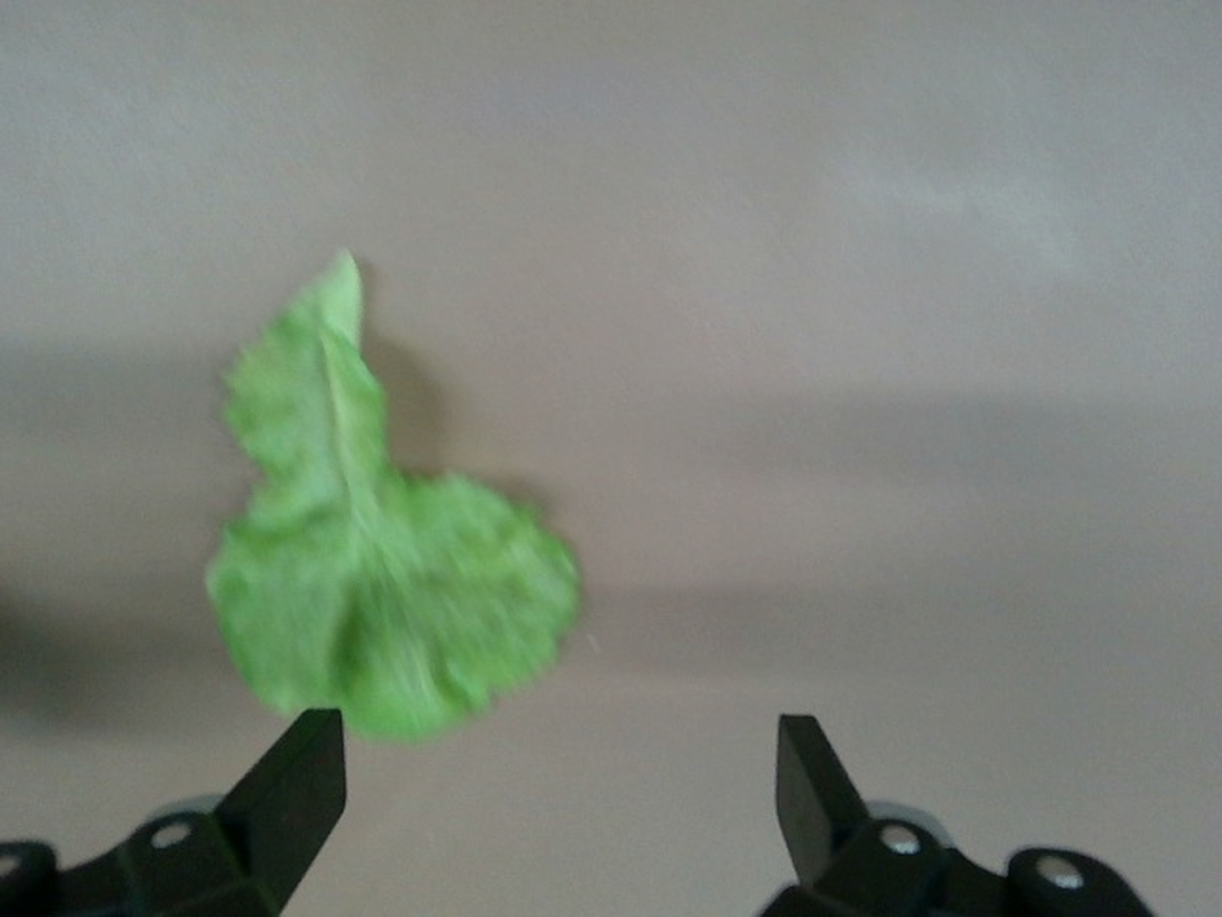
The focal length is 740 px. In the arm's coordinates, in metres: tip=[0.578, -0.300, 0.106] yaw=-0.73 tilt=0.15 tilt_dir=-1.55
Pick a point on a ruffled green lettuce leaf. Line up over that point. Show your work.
Ruffled green lettuce leaf: at (373, 554)
Where the gripper would land: (553, 563)
Offset right in the image ≈ -0.063 m
Offset up in the image ≈ 0.007 m
Image right, in the arm's axes = (cos(yaw), sin(yaw)) = (cos(-0.73), sin(-0.73)) = (0.745, -0.667)
Image up, in the arm's axes = (-sin(yaw), cos(yaw)) = (0.667, 0.745)
Move = offset right × image right + offset up × image up = -0.063 × (0.745, -0.667) + 0.007 × (0.667, 0.745) = (-0.042, 0.047) m
Target = tip + move = (0.578, -0.300) + (-0.042, 0.047) = (0.536, -0.253) m
Distance to move = √((-0.042)² + 0.047²) = 0.063 m
Already lined up (within 0.02 m)? 0.063 ≥ 0.02, so no
